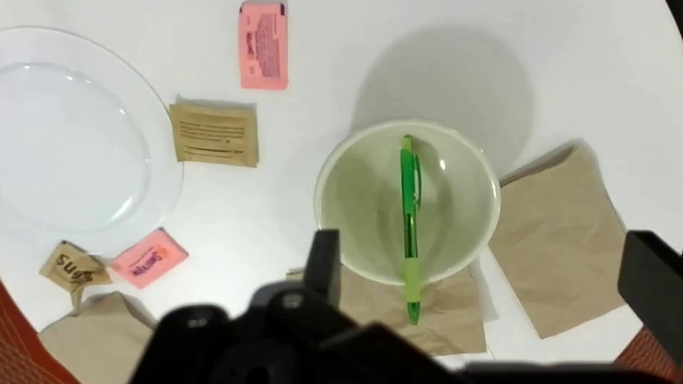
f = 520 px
Find the depth of the spot at 662,153. (in meters) Round it. 0.41 meters
distance camera the bowl
(in meters) Round it. If it isn't there, say none. 0.41 meters
Point to a pen, then give the depth in meters. If it isn't there, say none. 410,202, 0.39 meters
Point to the white plate. If it isn't there, say none. 57,144
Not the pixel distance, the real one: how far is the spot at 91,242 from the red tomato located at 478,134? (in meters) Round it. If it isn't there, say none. none
